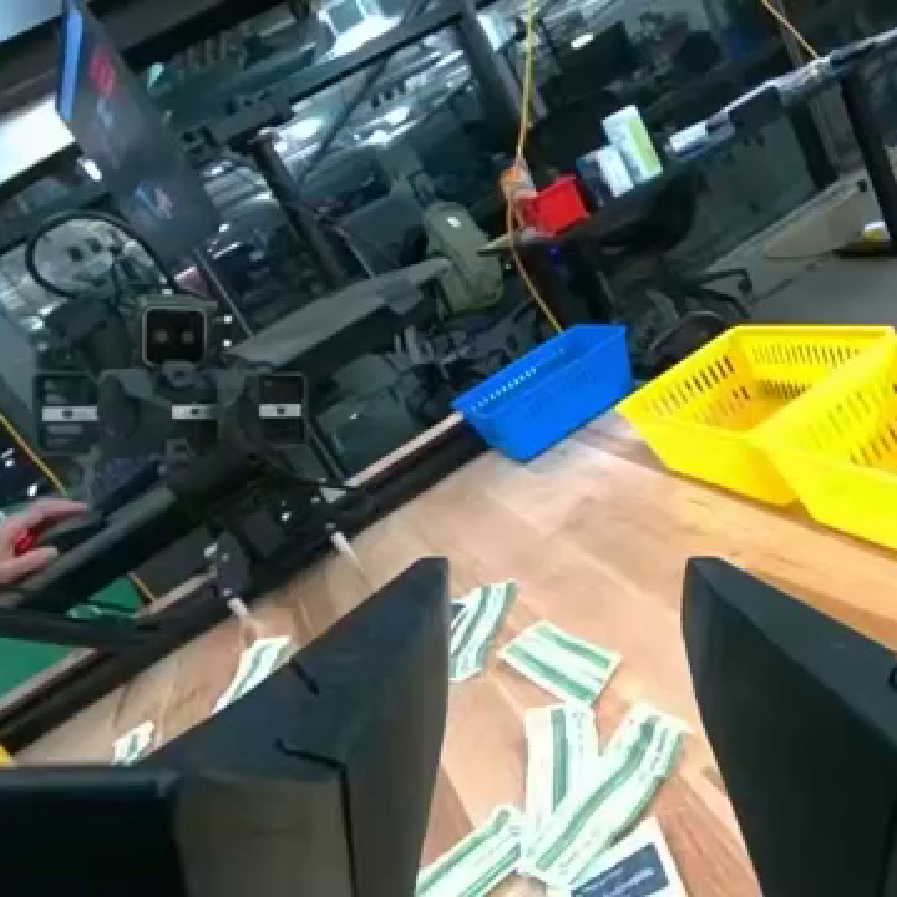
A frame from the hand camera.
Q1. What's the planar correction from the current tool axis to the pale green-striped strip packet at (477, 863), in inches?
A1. It's 0.8 in to the left and 8.5 in down.

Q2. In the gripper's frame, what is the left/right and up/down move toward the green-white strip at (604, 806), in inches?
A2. To line the gripper up with the green-white strip at (604, 806) in its own frame, it should move 1.2 in to the right and 7.5 in down.

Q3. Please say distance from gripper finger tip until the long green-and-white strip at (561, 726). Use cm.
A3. Distance is 28.7 cm.

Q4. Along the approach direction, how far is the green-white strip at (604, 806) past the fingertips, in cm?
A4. About 15.4 cm along the axis.

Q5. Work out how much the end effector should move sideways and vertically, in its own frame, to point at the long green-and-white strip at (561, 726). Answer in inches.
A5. In gripper coordinates, pointing the fingers straight at the long green-and-white strip at (561, 726) calls for a shift of 0.7 in to the right and 7.7 in down.

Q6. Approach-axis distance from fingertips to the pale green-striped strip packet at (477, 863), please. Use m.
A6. It's 0.151 m.

